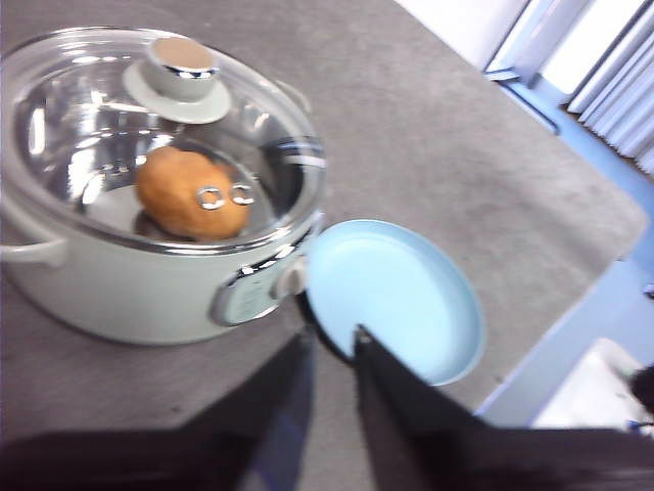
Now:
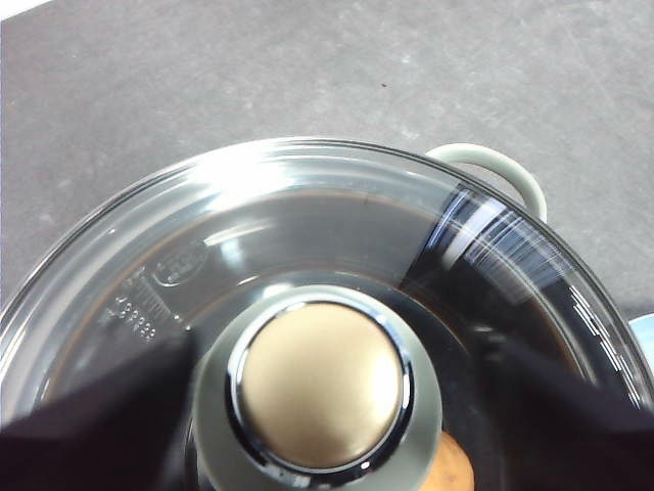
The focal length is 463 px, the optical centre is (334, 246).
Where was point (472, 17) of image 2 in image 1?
[319, 76]
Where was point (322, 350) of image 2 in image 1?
[191, 51]
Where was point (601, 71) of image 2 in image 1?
[387, 124]
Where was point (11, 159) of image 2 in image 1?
out of view
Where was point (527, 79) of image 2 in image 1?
[343, 114]
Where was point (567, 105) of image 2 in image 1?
[362, 133]
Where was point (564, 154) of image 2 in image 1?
[354, 153]
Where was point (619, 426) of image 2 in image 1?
on the gripper
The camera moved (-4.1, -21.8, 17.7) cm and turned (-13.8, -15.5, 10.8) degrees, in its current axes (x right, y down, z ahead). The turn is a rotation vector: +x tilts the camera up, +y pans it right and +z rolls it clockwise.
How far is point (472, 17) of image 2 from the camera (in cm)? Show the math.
In image 1: (319, 76)
Lens distortion: small
Without the rotation = (319, 76) rotated by (13.8, 15.5, -10.8) degrees = (404, -77)
Disparity in y = -77 − 17 = -94 px
Pixels from centre = -77 − 246 = -323 px
Depth = (focal length × move down − pixels from centre × move ahead) / disparity = (463 × (-21.8) − (-323) × 17.7) / (-94) = (-10093.4 − (-5717.1)) / (-94) = -4376.3 / (-94) = 46.6 cm
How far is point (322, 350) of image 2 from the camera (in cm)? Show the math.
In image 1: (191, 51)
Lens distortion: small
Without the rotation = (191, 51) rotated by (13.8, 15.5, -10.8) degrees = (264, -58)
Disparity in y = -58 − 350 = -408 px
Pixels from centre = -58 − 246 = -304 px
Depth = (focal length × move down − pixels from centre × move ahead) / disparity = (463 × (-21.8) − (-304) × 17.7) / (-408) = (-10093.4 − (-5380.8)) / (-408) = -4712.6 / (-408) = 11.6 cm
